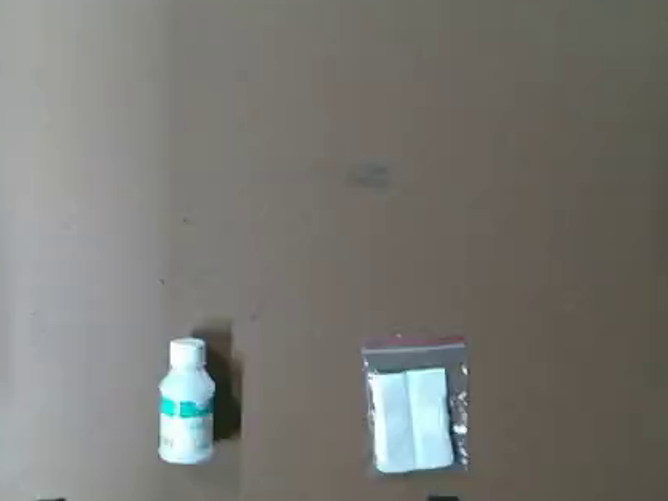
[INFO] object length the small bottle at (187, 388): 102 millimetres
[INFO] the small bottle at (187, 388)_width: 42 millimetres
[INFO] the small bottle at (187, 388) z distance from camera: 507 millimetres
